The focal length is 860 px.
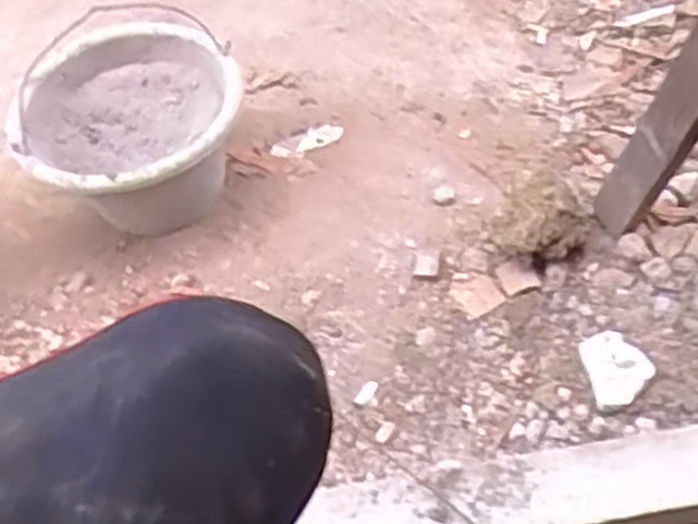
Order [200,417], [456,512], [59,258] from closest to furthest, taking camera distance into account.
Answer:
[200,417], [456,512], [59,258]

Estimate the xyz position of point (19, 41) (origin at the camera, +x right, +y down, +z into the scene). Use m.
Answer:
(-0.485, -0.324, 1.270)

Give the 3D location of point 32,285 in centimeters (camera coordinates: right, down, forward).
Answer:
(-37.1, 2.7, 102.5)

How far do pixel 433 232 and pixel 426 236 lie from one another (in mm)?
11

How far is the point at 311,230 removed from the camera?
1.043 meters

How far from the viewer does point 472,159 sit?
1.114 metres

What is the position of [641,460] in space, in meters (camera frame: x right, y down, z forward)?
(0.238, 0.161, 0.695)

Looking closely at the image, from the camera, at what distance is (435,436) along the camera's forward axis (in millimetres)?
873

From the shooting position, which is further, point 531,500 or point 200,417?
point 531,500

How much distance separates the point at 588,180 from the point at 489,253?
0.202 meters

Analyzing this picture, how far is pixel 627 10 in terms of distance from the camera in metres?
1.226

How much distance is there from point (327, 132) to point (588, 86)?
378mm

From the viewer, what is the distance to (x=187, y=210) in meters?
1.079

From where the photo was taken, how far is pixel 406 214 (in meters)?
1.042

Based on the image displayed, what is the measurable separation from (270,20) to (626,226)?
64.3 cm

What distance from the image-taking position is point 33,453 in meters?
0.356

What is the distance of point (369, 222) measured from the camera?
3.399 ft

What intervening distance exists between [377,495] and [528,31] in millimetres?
816

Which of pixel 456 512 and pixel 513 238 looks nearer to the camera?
pixel 456 512

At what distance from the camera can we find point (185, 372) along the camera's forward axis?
1.210ft

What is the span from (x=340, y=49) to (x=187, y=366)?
0.953 metres

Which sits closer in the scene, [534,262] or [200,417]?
[200,417]

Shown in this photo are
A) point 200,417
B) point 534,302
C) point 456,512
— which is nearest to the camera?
point 200,417
